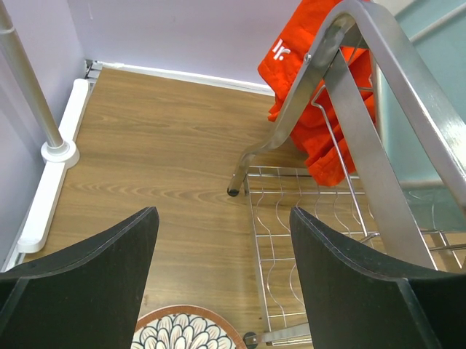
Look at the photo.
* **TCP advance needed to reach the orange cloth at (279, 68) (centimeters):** 38
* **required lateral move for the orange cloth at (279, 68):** right
